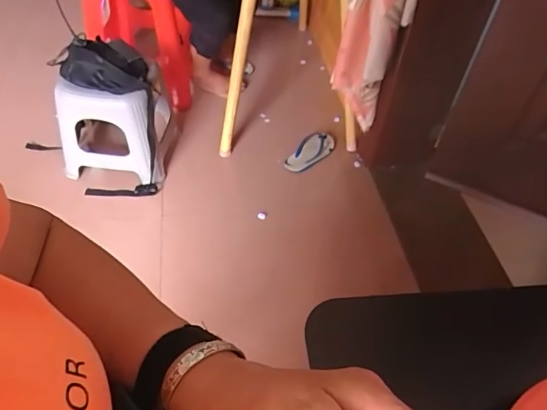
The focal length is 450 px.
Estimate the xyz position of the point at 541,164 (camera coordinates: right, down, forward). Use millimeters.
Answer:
(801, -120, 1319)

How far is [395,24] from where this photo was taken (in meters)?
1.16

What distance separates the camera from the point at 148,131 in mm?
1339

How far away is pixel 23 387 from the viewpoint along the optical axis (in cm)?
17.3

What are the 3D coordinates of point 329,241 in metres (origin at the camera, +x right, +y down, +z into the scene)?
(0.187, 0.121, 1.491)

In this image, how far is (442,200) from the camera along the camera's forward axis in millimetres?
1572

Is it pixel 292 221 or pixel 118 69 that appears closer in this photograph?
pixel 118 69

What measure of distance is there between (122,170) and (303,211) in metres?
0.60

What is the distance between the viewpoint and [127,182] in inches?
56.06

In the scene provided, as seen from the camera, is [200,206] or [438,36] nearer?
[438,36]

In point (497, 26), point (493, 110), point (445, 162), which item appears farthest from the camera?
point (445, 162)

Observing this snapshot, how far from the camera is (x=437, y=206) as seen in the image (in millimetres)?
1591

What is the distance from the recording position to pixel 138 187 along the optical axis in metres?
1.42

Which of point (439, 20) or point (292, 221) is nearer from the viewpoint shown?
point (439, 20)

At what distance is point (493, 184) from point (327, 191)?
543 mm

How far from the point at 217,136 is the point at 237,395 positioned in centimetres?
142.6

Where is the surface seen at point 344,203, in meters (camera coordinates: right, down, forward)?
(0.242, -0.004, 1.516)

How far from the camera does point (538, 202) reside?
139.0 cm

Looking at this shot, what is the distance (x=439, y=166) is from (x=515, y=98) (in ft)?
1.12

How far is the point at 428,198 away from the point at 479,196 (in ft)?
0.55

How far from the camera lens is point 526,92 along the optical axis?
1215mm

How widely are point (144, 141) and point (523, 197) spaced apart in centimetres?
120.0

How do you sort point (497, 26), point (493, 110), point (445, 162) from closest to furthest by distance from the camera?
1. point (497, 26)
2. point (493, 110)
3. point (445, 162)
